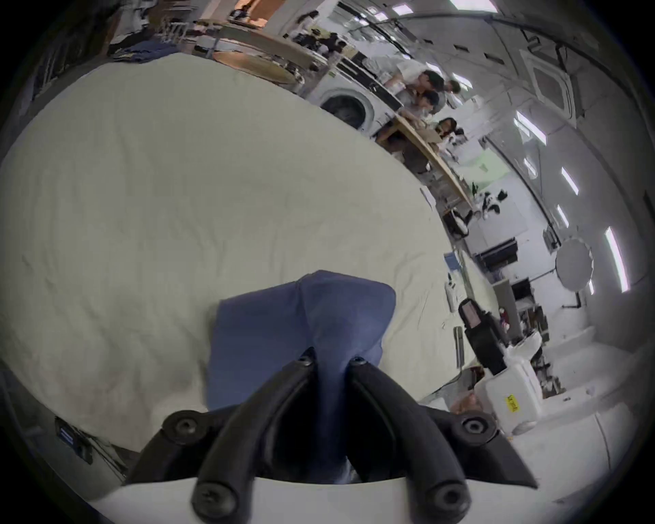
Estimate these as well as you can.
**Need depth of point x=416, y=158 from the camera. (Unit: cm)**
210.7 centimetres.

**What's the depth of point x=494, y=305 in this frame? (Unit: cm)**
216.9 centimetres.

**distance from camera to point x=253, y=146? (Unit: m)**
0.352 metres.

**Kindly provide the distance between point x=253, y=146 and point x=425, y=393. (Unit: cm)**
70.8 centimetres.

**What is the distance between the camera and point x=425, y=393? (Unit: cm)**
37.8 centimetres.

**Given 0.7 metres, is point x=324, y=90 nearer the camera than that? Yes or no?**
No.

